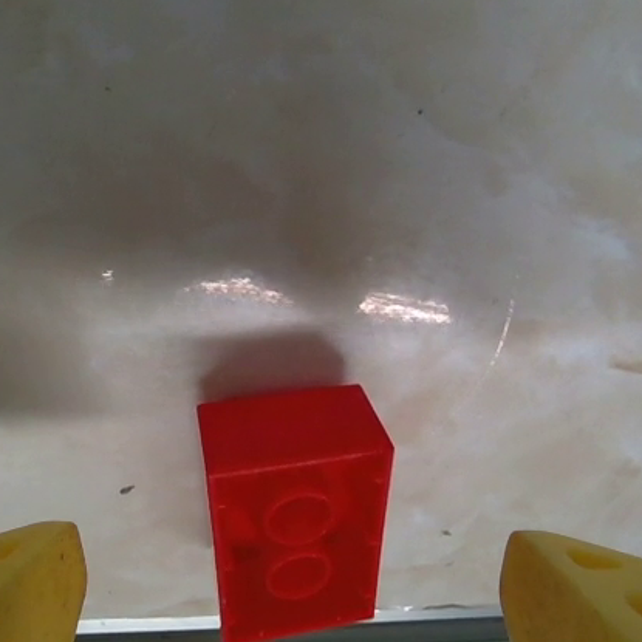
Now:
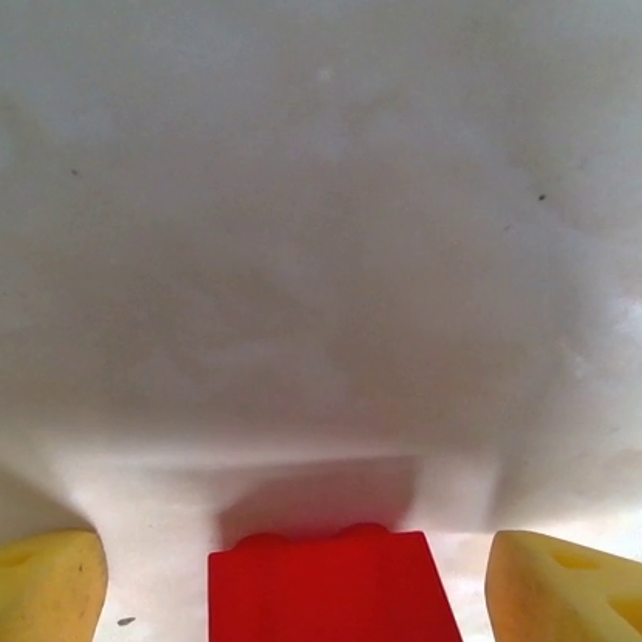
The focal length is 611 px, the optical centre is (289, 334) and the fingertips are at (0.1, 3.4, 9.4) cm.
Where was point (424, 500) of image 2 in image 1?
[359, 364]
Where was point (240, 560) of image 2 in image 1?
[222, 407]
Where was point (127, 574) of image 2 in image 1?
[130, 439]
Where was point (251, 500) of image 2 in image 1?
[227, 363]
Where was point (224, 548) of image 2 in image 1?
[209, 402]
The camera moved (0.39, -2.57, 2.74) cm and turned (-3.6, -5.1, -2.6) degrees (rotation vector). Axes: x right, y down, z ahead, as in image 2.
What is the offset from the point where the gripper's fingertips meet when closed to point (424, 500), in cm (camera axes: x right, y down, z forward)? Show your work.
In image 1: (359, 364)
Lens distortion: small
Without the rotation = (359, 364) rotated by (3.6, 5.1, 2.6) degrees = (414, 330)
Shift in y = 330 - 500 = -170 px
Pixels from centre = 330 - 334 = -4 px
Depth = (focal length * move down - pixels from centre * move ahead) / shift = (611 * (-2.57) - (-4) * 2.74) / (-170) = (-1570.27 - (-10.96)) / (-170) = -1559.31 / (-170) = 9.2 cm
Right of the camera = (x - centre x) * depth / focal length = (424 - 289) * 9.2 / 611 = 2.0 cm
Down from the camera = (y - centre y) * depth / focal length = (500 - 334) * 9.2 / 611 = 2.5 cm
Offset = (right, down, depth) - fingertips = (2.0, 2.5, 9.2) - (0.1, 3.4, 9.4) = (1.9, -0.9, -0.2) cm
Between the fingers? yes
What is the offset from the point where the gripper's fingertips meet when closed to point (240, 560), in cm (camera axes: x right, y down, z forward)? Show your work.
In image 1: (222, 407)
Lens distortion: small
Without the rotation = (222, 407) rotated by (3.6, 5.1, 2.6) degrees = (275, 366)
Shift in y = 366 - 560 = -194 px
Pixels from centre = 366 - 334 = 32 px
Depth = (focal length * move down - pixels from centre * move ahead) / shift = (611 * (-2.57) - 32 * 2.74) / (-194) = (-1570.27 - 87.68) / (-194) = -1657.95 / (-194) = 8.5 cm
Right of the camera = (x - centre x) * depth / focal length = (240 - 289) * 8.5 / 611 = -0.7 cm
Down from the camera = (y - centre y) * depth / focal length = (560 - 334) * 8.5 / 611 = 3.1 cm
Offset = (right, down, depth) - fingertips = (-0.7, 3.1, 8.5) - (0.1, 3.4, 9.4) = (-0.8, -0.3, -0.9) cm
Between the fingers? yes
